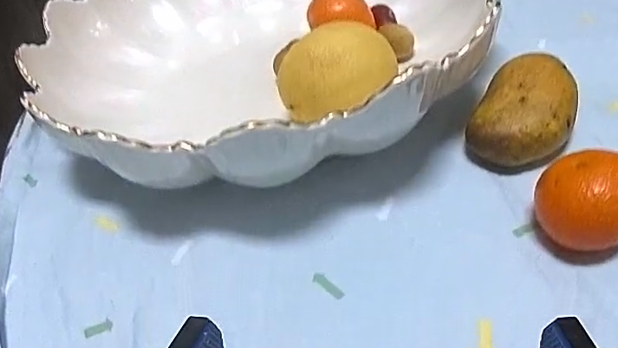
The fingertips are 0.06 meters off the table.
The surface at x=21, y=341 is 0.00 meters above the table.
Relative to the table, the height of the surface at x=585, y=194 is 0.03 meters.
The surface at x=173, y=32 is 0.02 meters above the table.
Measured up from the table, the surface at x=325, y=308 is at 0.00 meters.
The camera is 0.18 meters above the table.
